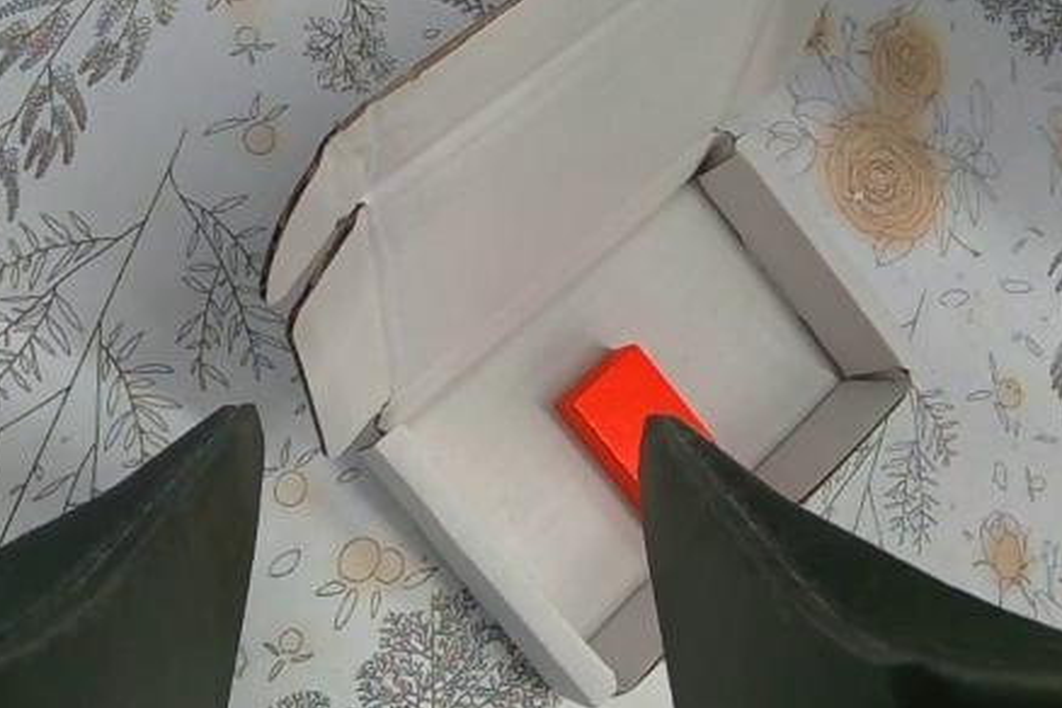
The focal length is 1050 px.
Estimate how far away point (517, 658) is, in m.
0.260
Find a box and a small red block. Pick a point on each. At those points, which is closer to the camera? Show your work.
Box: pixel (532, 221), depth ≈ 22.5 cm
Small red block: pixel (626, 391), depth ≈ 26.8 cm
Comparison: 22.5 < 26.8
Closer: box
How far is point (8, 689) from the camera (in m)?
0.067
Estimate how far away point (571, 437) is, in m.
0.273
